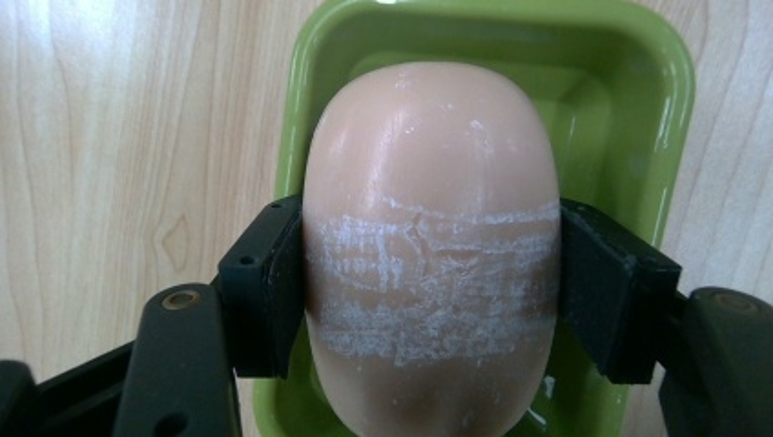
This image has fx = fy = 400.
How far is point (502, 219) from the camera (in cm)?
6.6
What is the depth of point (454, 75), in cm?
7.1
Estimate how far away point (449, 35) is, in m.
0.095
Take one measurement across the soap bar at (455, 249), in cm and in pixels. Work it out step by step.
Real size: about 4.8 cm
Opposite edges: (305, 249), (558, 249)
Size in the image = 558 - 305 = 253 px
